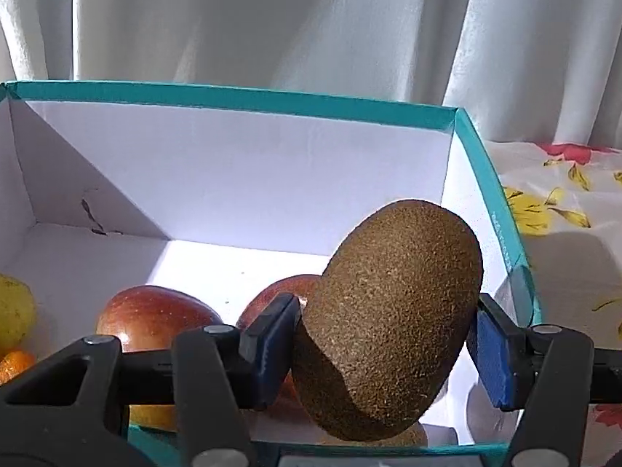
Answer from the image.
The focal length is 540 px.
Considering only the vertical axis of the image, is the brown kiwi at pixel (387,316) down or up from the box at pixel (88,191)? down
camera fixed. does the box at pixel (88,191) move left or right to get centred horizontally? right
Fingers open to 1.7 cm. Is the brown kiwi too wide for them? yes
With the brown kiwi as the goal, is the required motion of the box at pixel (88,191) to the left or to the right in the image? right
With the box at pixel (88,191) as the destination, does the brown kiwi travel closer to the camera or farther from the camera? farther
